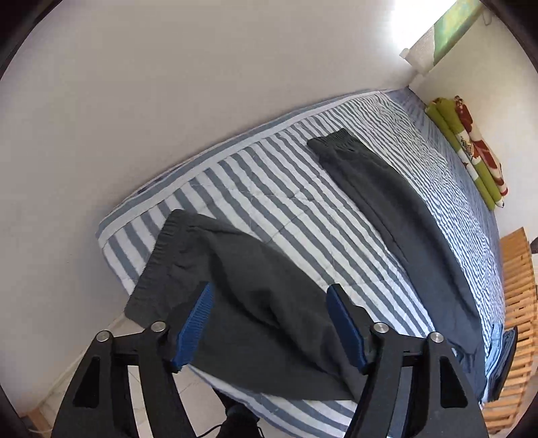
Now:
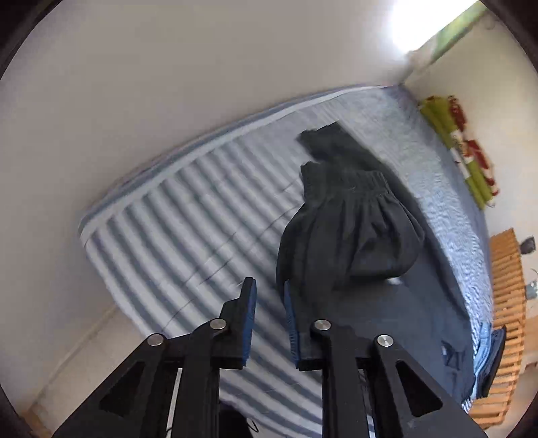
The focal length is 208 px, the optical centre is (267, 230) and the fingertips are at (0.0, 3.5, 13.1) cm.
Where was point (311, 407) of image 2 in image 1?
[322, 407]
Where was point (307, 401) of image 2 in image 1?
[317, 402]
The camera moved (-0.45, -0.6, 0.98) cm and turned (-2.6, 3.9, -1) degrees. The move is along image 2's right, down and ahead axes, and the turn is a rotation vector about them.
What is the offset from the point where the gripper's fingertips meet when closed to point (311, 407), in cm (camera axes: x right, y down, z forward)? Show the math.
In image 1: (322, 407)
Lens distortion: too large to triangulate
Depth ≈ 14.4 cm
Right of the camera ≈ 4.2 cm
Down from the camera ≈ 17.1 cm
Offset = (right, down, depth) − fingertips = (4.2, 17.1, 14.4) − (0.0, 3.5, 13.1) = (4.2, 13.6, 1.3) cm
Between the fingers? no
